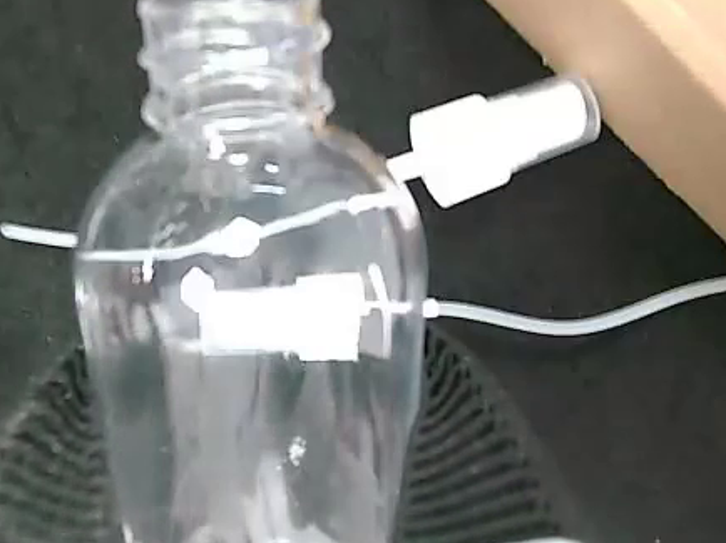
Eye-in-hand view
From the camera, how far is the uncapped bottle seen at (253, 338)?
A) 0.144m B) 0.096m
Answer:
B
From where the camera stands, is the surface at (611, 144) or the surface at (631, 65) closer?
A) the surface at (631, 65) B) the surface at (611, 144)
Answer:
A
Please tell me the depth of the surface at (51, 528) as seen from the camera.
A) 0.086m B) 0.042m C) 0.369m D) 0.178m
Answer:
A
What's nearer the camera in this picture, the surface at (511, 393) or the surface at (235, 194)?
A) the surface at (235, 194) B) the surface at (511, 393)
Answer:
A
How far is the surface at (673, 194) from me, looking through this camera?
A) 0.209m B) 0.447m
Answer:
A
